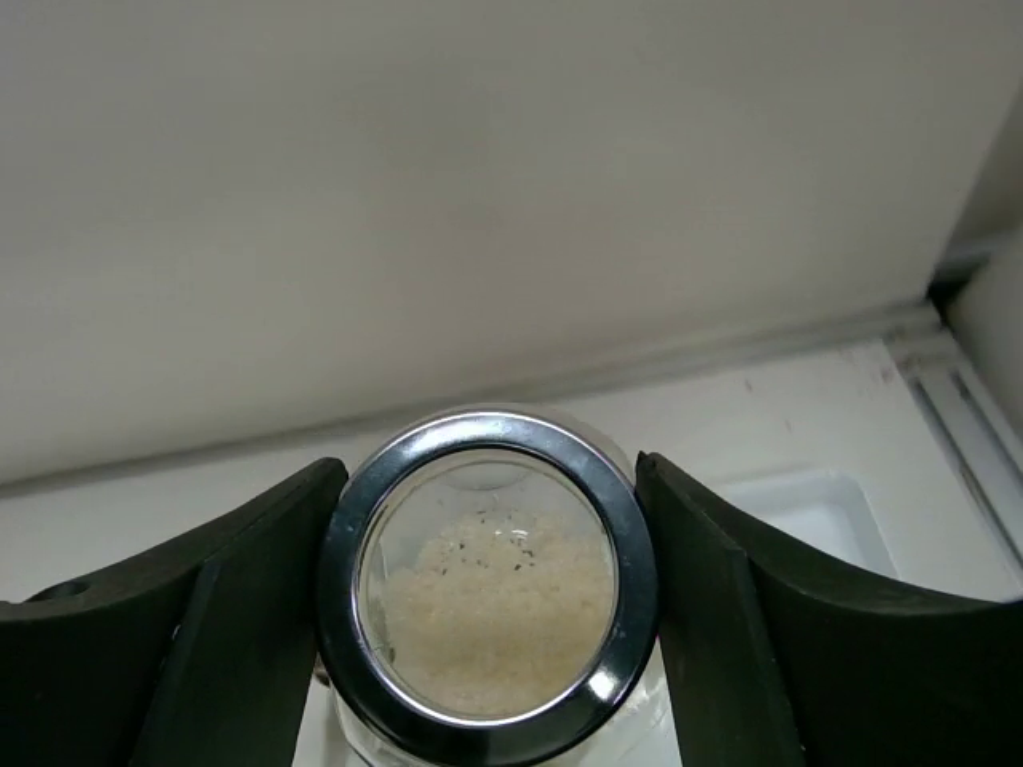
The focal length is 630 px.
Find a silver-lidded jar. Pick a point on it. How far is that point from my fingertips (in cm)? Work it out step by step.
Where the fingertips would meet: at (492, 470), depth: about 14.9 cm
Silver-lidded jar: at (488, 576), depth: about 13.1 cm
Ahead = object depth - fingertip depth = 13.1 - 14.9 = -1.8 cm
Right of the fingertips: about 0.0 cm
Down from the fingertips: about 2.0 cm
Distance = sqrt(ahead^2 + right^2 + down^2) = sqrt((-1.8)^2 + 0.0^2 + 2.0^2) = 2.7 cm
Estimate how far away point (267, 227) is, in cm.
40.5
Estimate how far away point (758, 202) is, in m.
0.421
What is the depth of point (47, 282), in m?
0.426
